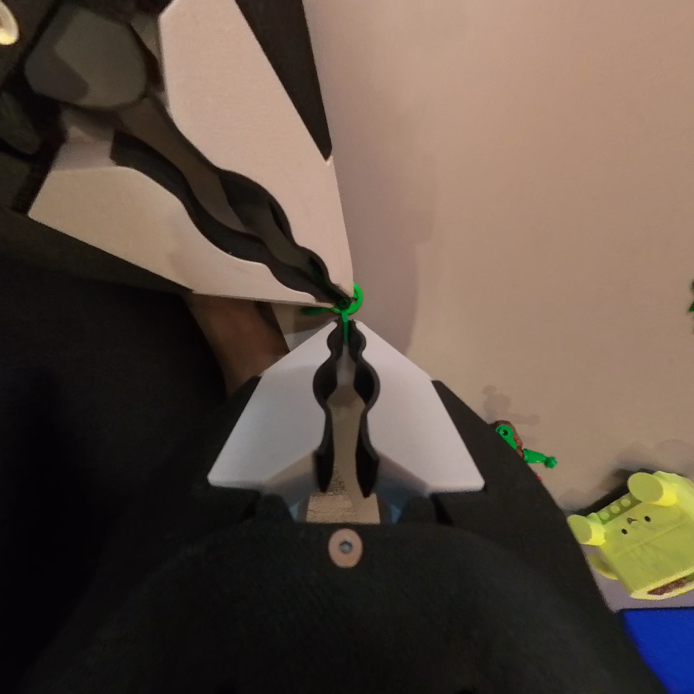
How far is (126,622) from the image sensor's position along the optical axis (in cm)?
4.2

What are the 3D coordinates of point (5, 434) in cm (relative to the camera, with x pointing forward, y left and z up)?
(12.5, 14.6, -3.8)

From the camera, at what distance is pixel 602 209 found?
0.391ft

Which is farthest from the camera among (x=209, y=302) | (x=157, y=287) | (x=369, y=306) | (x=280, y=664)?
(x=209, y=302)

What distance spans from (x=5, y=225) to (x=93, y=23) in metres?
0.05

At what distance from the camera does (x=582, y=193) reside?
117mm

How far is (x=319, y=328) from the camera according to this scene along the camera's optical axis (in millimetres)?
161

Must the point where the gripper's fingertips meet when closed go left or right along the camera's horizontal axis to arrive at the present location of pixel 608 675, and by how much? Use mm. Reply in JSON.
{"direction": "right", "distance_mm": 34}

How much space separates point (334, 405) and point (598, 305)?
0.15 metres

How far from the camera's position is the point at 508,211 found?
123 mm

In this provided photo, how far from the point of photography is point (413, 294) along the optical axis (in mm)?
146

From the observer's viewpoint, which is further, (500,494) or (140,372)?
(140,372)

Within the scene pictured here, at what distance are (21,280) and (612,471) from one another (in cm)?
33.5

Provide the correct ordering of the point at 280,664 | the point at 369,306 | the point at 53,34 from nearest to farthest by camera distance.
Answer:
1. the point at 280,664
2. the point at 53,34
3. the point at 369,306

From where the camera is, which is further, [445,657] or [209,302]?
[209,302]

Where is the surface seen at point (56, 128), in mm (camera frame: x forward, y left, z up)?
(67, 67, 50)

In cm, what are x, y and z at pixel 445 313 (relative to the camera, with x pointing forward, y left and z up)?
(14.8, -5.0, 1.7)

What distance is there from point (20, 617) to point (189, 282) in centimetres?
15.8

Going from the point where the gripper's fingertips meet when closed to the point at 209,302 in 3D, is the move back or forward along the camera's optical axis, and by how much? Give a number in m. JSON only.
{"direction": "forward", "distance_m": 0.037}

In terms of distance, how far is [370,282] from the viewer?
0.475 ft

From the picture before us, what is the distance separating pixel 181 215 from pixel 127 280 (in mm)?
27

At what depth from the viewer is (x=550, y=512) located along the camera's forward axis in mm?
59

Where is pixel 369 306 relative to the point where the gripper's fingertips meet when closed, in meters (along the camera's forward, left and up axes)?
(-0.002, -0.012, 0.007)

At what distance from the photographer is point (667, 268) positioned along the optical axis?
12.6 centimetres

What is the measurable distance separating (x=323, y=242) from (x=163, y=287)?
5.4 centimetres

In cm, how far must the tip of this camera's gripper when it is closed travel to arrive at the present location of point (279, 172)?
8.2

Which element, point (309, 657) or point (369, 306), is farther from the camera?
point (369, 306)
